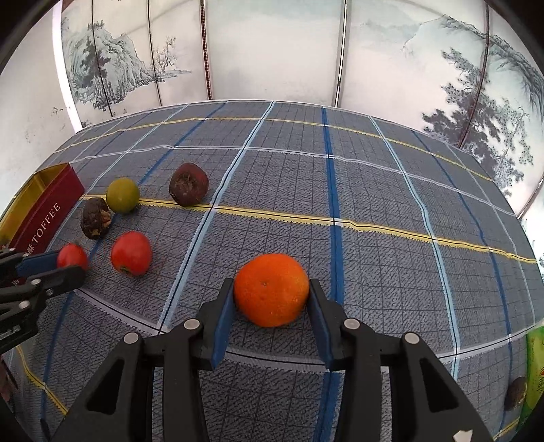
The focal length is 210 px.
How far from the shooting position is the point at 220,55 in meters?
0.553

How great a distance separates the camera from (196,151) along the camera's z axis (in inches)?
9.51

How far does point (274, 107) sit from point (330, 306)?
0.382 m

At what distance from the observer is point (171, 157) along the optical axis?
235 mm

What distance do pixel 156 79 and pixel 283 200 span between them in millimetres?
1202

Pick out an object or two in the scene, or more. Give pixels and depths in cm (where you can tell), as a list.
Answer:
- dark fruit (516, 393)
- orange mandarin (272, 289): 9.8 cm
- green box (536, 367)

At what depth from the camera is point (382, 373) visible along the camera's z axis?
9.0 centimetres

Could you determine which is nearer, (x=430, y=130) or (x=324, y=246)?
(x=324, y=246)

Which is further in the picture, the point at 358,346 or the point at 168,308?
the point at 168,308

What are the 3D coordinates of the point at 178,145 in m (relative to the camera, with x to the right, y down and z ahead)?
(-0.129, -0.120, 0.258)

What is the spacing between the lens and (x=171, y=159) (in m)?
0.234

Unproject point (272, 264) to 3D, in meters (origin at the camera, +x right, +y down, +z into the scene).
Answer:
(0.001, 0.017, 0.105)

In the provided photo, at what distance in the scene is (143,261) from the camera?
12.1 centimetres

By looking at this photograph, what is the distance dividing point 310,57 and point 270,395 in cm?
80.9

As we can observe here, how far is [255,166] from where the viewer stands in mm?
216

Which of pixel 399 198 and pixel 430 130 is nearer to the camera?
pixel 399 198

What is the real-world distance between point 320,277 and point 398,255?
0.231 ft

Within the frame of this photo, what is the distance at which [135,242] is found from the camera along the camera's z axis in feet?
0.398
